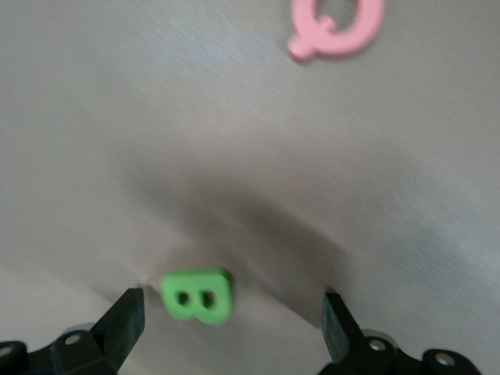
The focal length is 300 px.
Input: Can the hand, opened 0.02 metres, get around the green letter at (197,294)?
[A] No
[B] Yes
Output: [A]
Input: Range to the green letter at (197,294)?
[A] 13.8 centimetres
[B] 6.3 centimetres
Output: [A]
